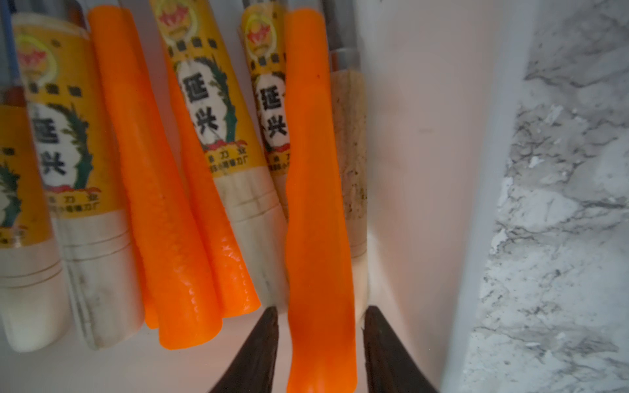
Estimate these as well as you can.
the orange-handled sickle seen at (x=316, y=170) from gripper fingertips (m) = 0.061
